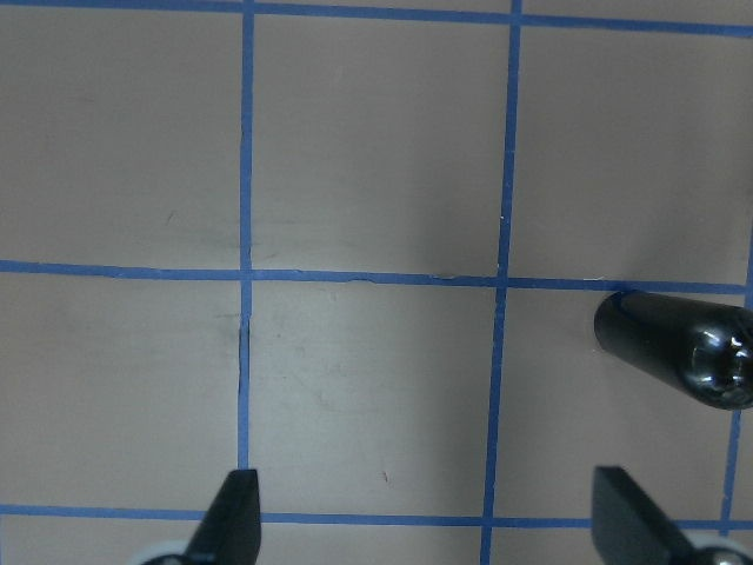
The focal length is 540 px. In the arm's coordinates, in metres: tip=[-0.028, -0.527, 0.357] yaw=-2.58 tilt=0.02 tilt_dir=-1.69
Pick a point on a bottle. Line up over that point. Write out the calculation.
Bottle: pixel (694, 344)
Where the gripper would land: (387, 312)
Offset right in the picture ≈ 0.202 m
Offset up in the picture ≈ -0.002 m
Picture right, in the arm's axes = (cos(yaw), sin(yaw)) = (cos(-2.58), sin(-2.58)) = (-0.846, -0.533)
Picture up, in the arm's axes = (-sin(yaw), cos(yaw)) = (0.533, -0.846)
Move = offset right × picture right + offset up × picture up = 0.202 × (-0.846, -0.533) + (-0.002) × (0.533, -0.846) = (-0.172, -0.106) m
Target = tip + move = (-0.028, -0.527) + (-0.172, -0.106) = (-0.200, -0.633) m
Length of the move = √((-0.172)² + (-0.106)²) = 0.202 m
Lined up before the move (within 0.02 m)? 0.202 ≥ 0.02, so no
